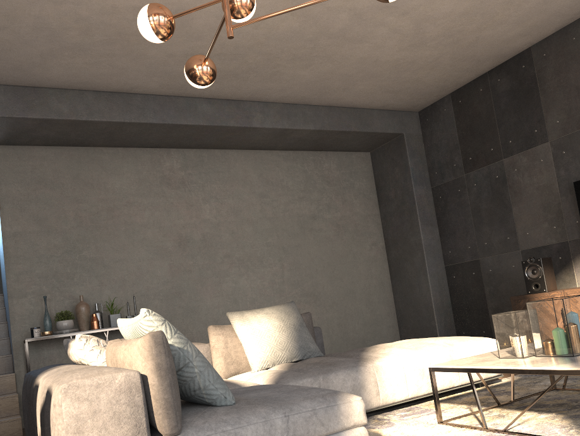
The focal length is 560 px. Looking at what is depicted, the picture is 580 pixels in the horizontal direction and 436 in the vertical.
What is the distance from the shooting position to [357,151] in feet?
25.3

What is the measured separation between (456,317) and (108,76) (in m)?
4.80

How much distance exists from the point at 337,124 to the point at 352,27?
1829mm

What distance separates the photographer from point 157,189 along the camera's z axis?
6.27 meters

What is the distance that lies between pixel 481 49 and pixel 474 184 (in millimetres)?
1546

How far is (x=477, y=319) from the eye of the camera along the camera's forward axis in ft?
21.6

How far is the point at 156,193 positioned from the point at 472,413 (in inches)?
172

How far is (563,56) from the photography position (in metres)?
5.55

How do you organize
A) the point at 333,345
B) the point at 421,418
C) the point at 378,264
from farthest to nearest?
the point at 378,264 → the point at 333,345 → the point at 421,418

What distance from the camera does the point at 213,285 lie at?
6328mm

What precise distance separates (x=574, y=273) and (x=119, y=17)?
4712mm

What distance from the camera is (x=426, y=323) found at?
22.7ft

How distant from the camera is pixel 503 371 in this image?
242 cm

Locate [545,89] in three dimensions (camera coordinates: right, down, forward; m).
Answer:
(2.58, -1.29, 5.73)

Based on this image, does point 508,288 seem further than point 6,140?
Yes

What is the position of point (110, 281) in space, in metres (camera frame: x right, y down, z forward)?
(-1.88, 0.67, 5.81)

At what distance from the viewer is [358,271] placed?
7.30 meters

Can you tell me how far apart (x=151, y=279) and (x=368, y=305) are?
9.33ft

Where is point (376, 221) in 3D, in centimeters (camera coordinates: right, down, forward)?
(118, 5, 761)

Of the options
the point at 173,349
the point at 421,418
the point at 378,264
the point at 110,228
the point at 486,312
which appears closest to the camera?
the point at 173,349

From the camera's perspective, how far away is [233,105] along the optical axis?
610 centimetres

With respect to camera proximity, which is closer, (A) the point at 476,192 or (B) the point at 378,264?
(A) the point at 476,192

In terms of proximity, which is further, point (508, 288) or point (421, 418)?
point (508, 288)
